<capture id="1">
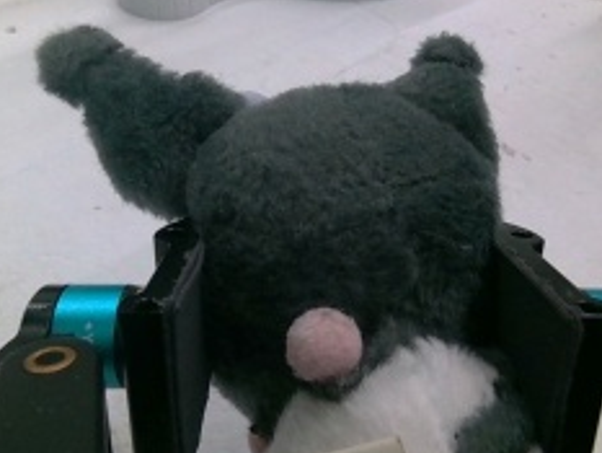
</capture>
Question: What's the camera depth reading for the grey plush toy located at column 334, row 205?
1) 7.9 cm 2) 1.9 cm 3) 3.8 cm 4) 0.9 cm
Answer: 1)

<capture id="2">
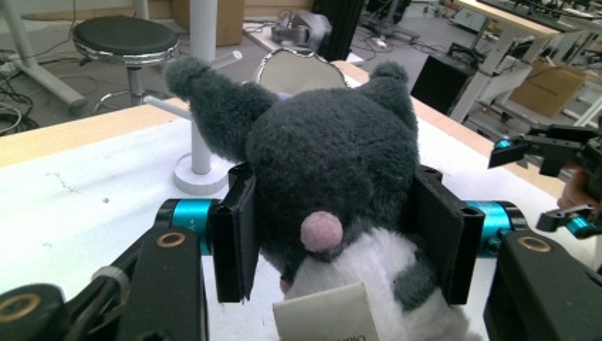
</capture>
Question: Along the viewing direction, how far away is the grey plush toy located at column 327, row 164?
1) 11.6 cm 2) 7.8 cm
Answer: 2)

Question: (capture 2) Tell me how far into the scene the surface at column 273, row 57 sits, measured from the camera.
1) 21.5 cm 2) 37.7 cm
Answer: 2)

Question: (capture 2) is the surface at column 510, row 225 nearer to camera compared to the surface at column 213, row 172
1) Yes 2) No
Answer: 1)

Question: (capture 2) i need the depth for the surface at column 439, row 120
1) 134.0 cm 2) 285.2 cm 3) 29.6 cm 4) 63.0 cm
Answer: 4)

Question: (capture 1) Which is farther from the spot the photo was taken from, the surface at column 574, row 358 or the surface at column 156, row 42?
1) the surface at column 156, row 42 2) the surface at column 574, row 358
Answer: 1)

